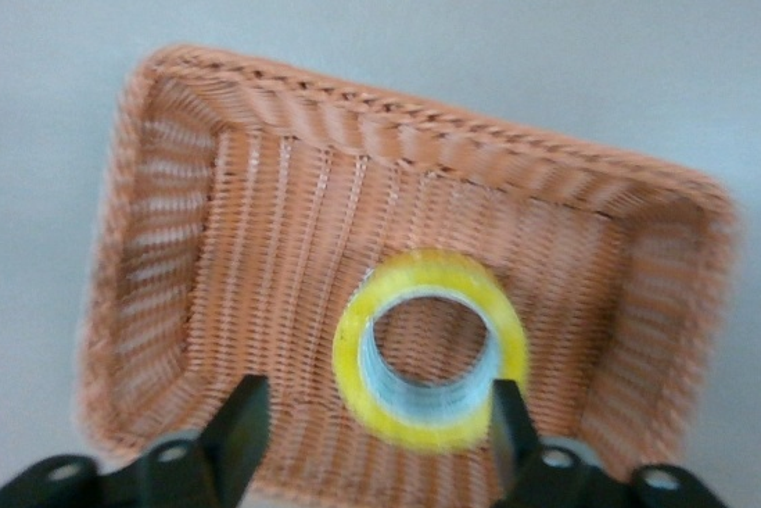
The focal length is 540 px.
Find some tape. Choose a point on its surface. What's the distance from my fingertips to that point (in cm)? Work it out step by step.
Where the fingertips would meet: at (379, 420), depth ≈ 16.4 cm
Tape: at (426, 435), depth ≈ 31.1 cm
Forward = object depth - fingertip depth = 31.1 - 16.4 = 14.7 cm
Right of the fingertips ≈ 1.8 cm
Down from the fingertips ≈ 6.4 cm
Total distance = √(forward² + right² + down²) = √(14.7² + 1.8² + 6.4²) = 16.1 cm
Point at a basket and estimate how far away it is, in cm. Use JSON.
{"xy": [423, 121], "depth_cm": 29.1}
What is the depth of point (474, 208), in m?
0.351
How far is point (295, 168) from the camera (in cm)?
34.9
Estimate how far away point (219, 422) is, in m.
0.127
